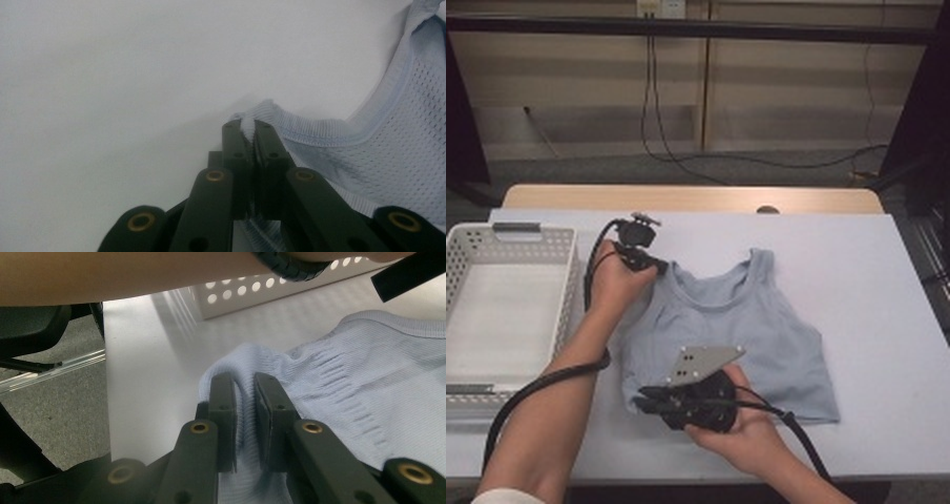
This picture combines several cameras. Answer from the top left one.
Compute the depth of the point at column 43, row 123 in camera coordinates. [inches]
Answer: around 4.1 inches
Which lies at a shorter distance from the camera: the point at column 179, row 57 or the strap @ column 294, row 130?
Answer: the strap @ column 294, row 130
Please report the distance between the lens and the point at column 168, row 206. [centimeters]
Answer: around 10.0 centimeters
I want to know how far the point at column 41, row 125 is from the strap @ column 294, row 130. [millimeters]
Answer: around 116 millimeters
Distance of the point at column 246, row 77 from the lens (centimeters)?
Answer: around 13.1 centimeters
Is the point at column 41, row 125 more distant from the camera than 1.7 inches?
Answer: yes
